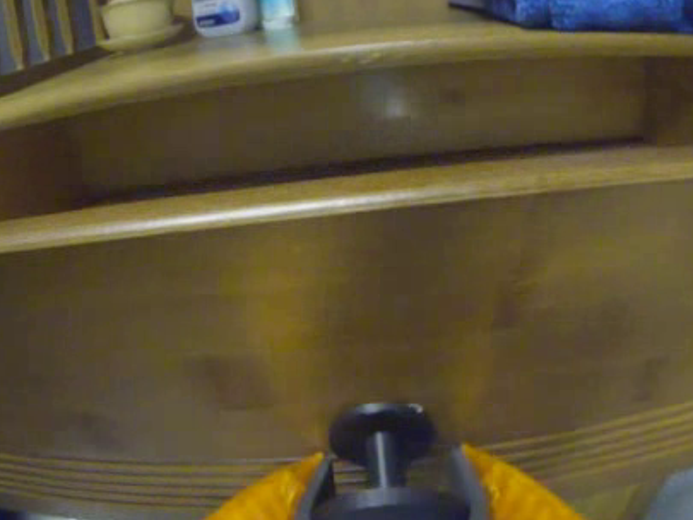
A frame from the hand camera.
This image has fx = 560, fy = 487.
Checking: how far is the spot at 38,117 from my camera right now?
~27.1 centimetres
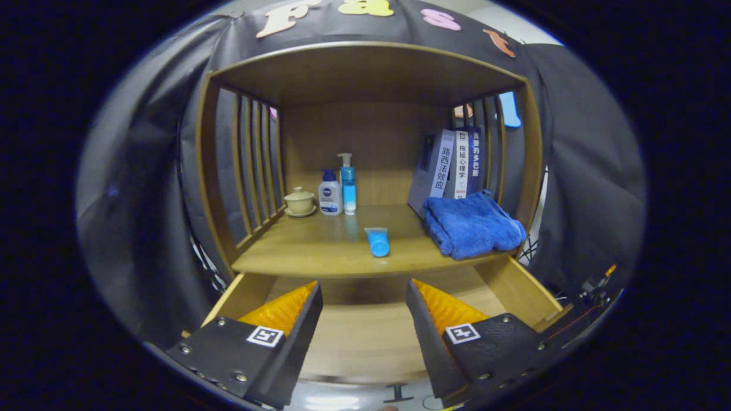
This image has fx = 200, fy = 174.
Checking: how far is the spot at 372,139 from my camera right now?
~55.3 centimetres
